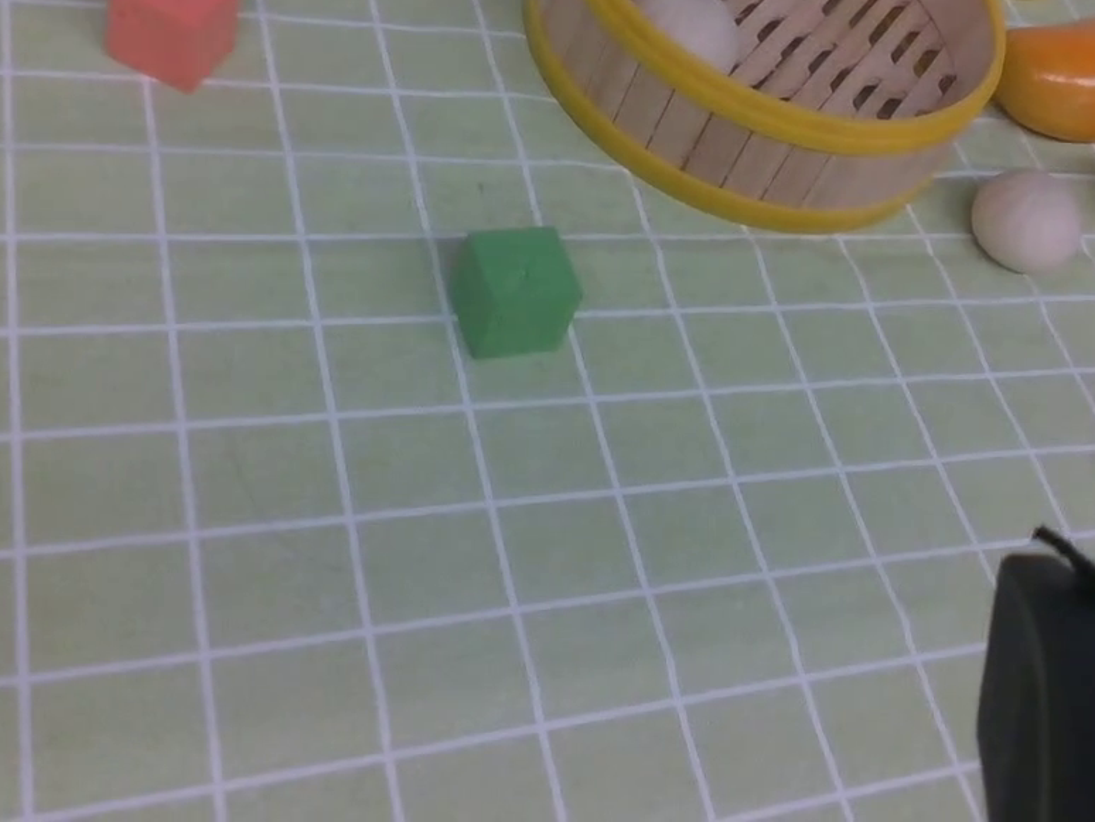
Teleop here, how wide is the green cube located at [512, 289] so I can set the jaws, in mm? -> approx. 51 mm
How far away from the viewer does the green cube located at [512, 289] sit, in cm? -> approx. 47.6 cm
